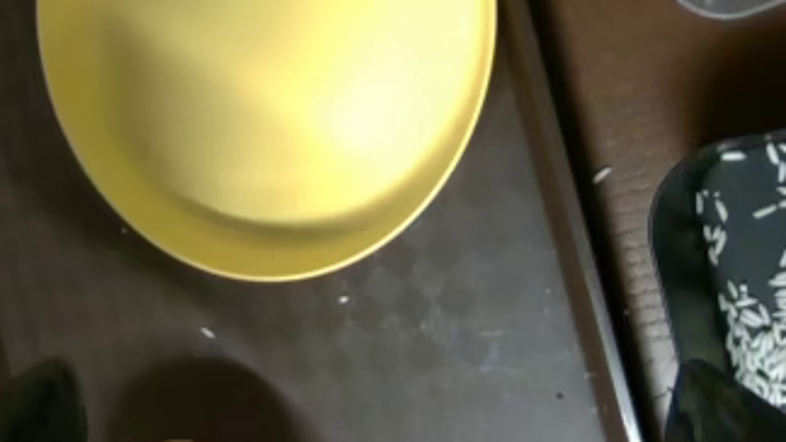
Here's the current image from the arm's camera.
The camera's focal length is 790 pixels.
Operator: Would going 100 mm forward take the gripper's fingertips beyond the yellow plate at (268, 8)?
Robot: No.
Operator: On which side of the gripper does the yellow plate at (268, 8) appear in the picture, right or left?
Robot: Left.
